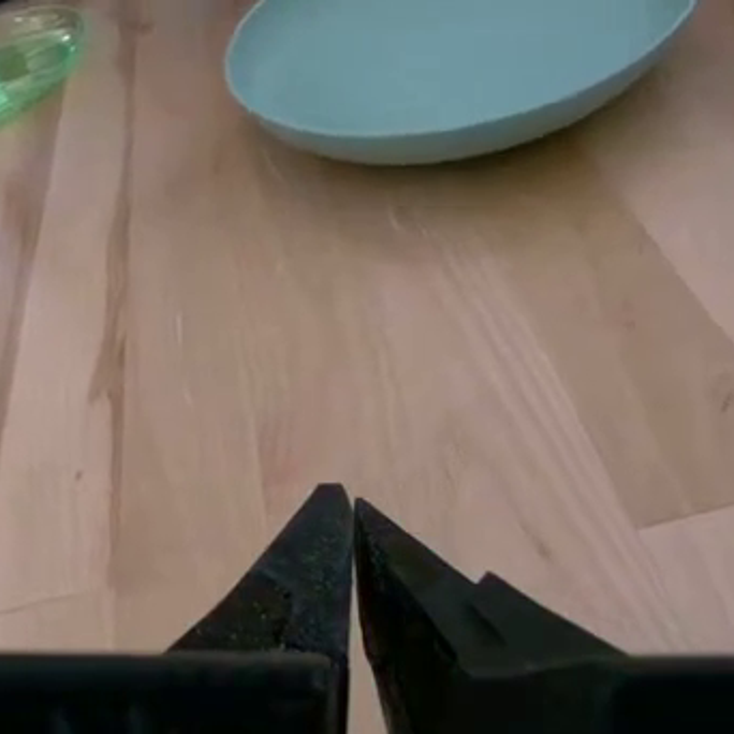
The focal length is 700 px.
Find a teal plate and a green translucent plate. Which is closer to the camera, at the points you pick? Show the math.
Teal plate: pixel (380, 82), depth ≈ 32.0 cm
Green translucent plate: pixel (3, 63), depth ≈ 47.9 cm
Depths: 32.0 < 47.9
Closer to the camera: teal plate
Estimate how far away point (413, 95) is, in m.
0.306
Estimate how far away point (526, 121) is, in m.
0.240
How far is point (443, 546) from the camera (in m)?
0.182
